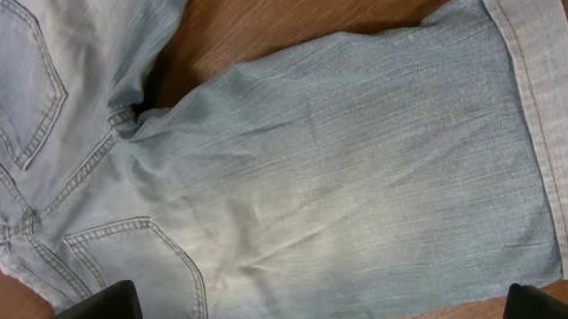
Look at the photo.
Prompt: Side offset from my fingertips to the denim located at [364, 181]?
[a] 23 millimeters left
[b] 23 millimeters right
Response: b

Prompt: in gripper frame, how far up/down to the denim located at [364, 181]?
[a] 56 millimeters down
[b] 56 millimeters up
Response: a

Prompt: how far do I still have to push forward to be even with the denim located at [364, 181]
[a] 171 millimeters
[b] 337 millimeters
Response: a

